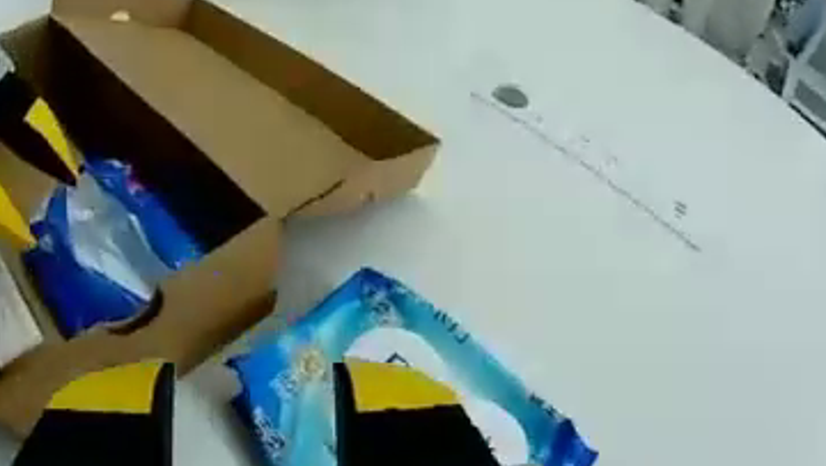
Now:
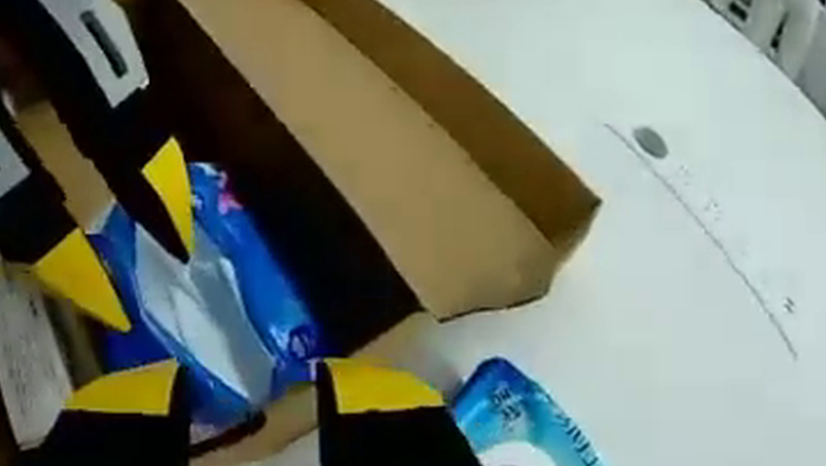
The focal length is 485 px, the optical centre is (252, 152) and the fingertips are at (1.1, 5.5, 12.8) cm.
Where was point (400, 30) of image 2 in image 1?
[262, 42]
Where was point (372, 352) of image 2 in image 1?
[236, 248]
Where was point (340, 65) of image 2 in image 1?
[214, 76]
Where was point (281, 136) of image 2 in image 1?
[168, 131]
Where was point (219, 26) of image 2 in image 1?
[113, 58]
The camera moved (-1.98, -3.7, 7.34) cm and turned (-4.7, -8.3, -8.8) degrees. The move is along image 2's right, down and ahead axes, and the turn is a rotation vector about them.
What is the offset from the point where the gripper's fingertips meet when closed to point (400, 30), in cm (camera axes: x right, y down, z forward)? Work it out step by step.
In image 1: (262, 42)
Lens distortion: too large to triangulate
Depth: about 32.3 cm
Right of the camera: about 10.4 cm
Down from the camera: about -8.6 cm
From the fingertips = (right, down, depth) - fingertips = (10.4, -8.6, 32.3) - (1.1, 5.5, 12.8) = (9.3, -14.1, 19.5) cm
Between the fingers? no
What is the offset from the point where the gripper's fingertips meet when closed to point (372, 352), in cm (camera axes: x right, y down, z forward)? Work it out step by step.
In image 1: (236, 248)
Lens distortion: too large to triangulate
Depth: about 13.9 cm
Right of the camera: about 3.8 cm
Down from the camera: about 6.3 cm
From the fingertips = (right, down, depth) - fingertips = (3.8, 6.3, 13.9) - (1.1, 5.5, 12.8) = (2.7, 0.8, 1.1) cm
Between the fingers? maybe
